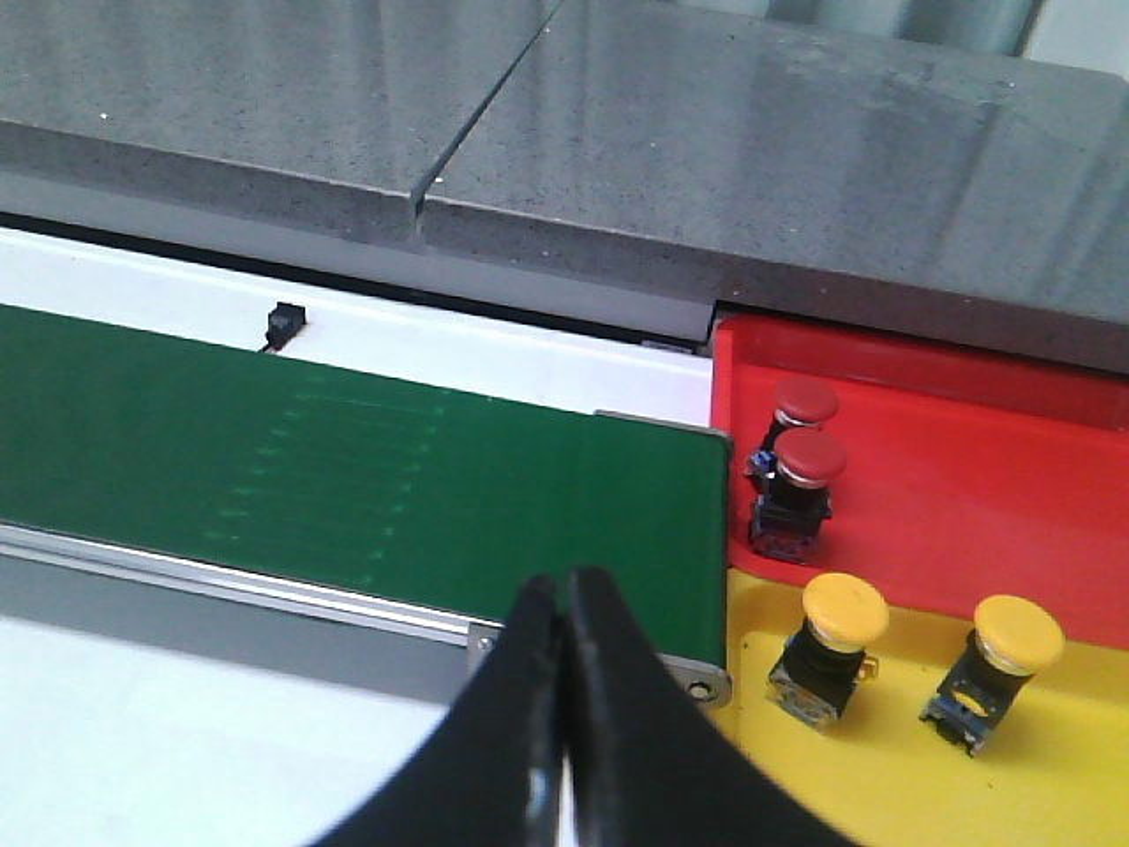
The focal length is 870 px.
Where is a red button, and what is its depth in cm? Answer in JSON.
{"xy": [808, 401], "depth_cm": 49.7}
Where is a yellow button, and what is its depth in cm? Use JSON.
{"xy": [844, 607], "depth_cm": 38.4}
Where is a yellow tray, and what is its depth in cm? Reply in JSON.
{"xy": [879, 777], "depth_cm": 40.5}
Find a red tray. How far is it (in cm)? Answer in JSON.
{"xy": [981, 486], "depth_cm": 57.0}
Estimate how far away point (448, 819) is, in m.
0.063
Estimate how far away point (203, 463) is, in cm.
42.5
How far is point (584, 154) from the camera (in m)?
0.696
